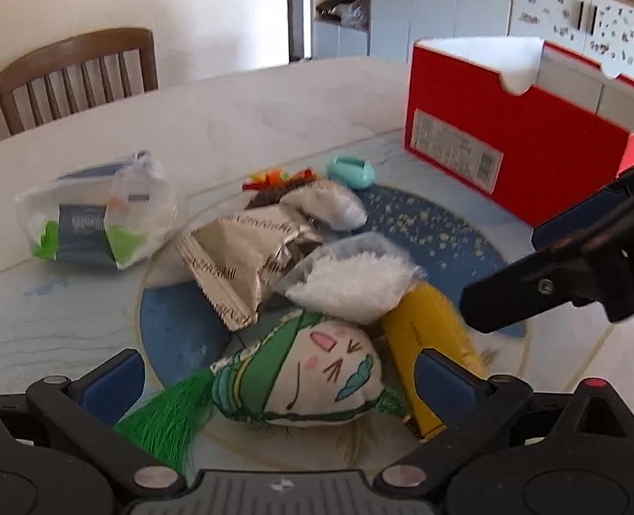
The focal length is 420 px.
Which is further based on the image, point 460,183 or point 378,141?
point 378,141

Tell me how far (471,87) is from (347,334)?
0.798 ft

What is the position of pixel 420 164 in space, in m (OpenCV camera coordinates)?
(0.098, -0.087, 0.386)

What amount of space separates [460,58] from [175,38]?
3.537 feet

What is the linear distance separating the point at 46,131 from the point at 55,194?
303 mm

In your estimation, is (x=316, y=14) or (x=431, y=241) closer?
(x=431, y=241)

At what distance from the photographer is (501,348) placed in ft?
0.745

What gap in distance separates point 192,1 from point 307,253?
1194 millimetres

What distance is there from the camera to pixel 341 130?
1.435ft

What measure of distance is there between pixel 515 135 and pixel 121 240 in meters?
0.297

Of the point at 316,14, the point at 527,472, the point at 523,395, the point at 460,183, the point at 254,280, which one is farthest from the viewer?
the point at 316,14

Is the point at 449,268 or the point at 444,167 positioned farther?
the point at 444,167

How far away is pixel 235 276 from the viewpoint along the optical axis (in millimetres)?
220

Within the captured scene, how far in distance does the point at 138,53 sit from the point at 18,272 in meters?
0.957

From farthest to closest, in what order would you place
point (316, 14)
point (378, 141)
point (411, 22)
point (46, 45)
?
point (316, 14) > point (411, 22) > point (46, 45) > point (378, 141)

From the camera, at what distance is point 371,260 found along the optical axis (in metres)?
0.215

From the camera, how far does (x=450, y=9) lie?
196.1cm

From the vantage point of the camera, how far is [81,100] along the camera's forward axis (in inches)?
38.36

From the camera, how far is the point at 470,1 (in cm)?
184.2

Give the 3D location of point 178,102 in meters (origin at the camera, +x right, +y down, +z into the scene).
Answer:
(-0.176, -0.200, 0.499)

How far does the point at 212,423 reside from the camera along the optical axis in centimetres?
18.8

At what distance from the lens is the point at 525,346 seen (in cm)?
22.8

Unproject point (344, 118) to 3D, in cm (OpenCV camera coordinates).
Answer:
(3.3, -15.6, 46.2)
